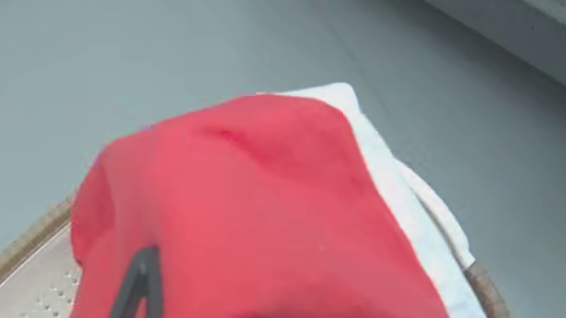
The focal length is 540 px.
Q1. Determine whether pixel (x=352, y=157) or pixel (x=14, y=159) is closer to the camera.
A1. pixel (x=352, y=157)

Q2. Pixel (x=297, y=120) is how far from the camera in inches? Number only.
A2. 6.1

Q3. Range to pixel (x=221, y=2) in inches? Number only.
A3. 22.6

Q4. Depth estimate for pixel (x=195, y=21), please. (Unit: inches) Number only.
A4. 22.1

